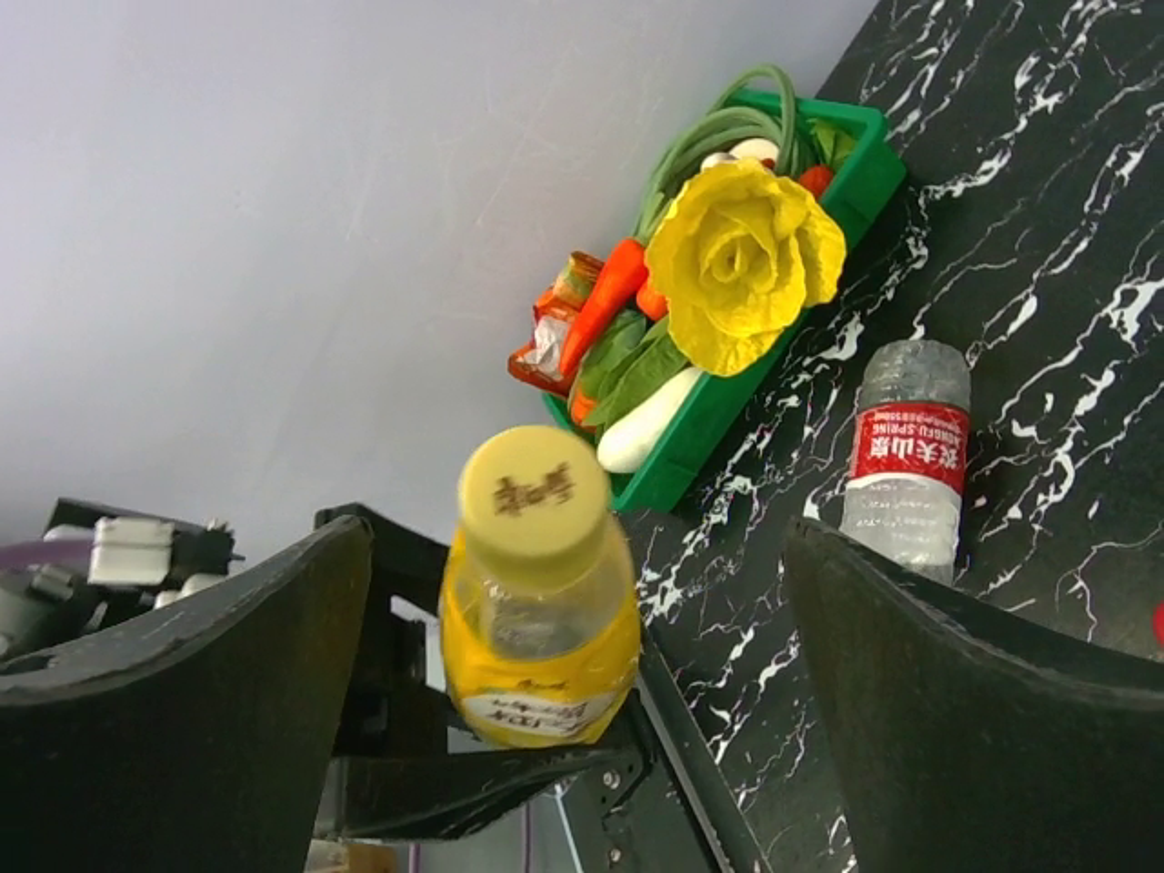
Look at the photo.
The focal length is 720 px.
Looking from the camera, on which side of the bottle at (903, 495) would you fail to find the yellow cap at (535, 486), right or left?
right

Slicing the image top to bottom at a point between the yellow cap at (535, 486) and the bottle at (903, 495), would the bottle at (903, 495) be in the right or left half?
right

